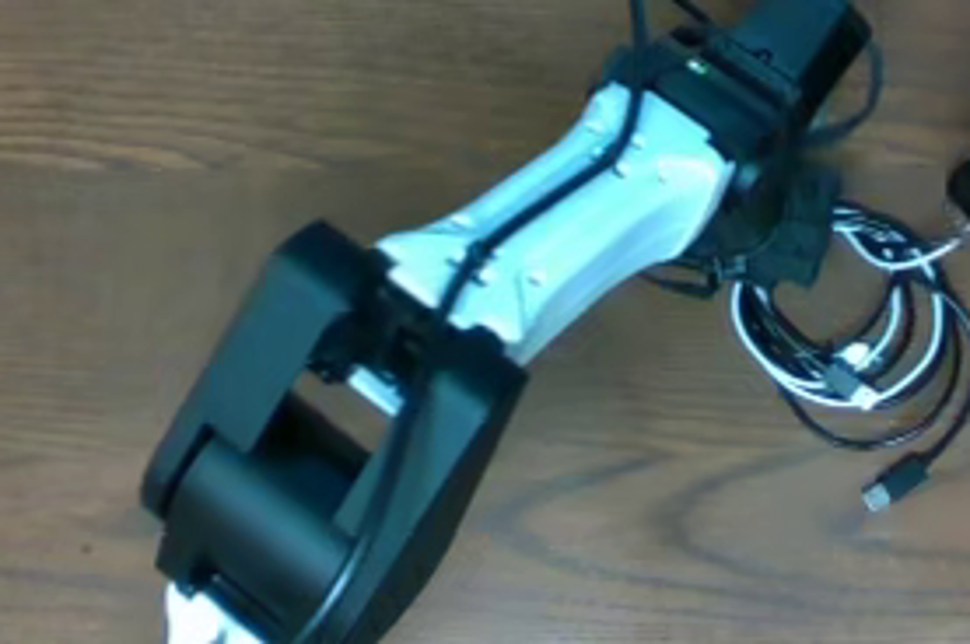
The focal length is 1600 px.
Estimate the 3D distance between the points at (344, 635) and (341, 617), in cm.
0.6
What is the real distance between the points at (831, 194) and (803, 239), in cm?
2.8
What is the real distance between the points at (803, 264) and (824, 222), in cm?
2.4
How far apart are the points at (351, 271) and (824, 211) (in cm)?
37.5
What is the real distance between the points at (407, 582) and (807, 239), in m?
0.367
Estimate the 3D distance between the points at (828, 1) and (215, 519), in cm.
36.8
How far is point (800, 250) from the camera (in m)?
0.828
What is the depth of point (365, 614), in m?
0.512
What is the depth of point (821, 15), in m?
0.724
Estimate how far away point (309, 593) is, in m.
0.519
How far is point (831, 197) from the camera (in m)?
0.829
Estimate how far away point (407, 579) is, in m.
0.528
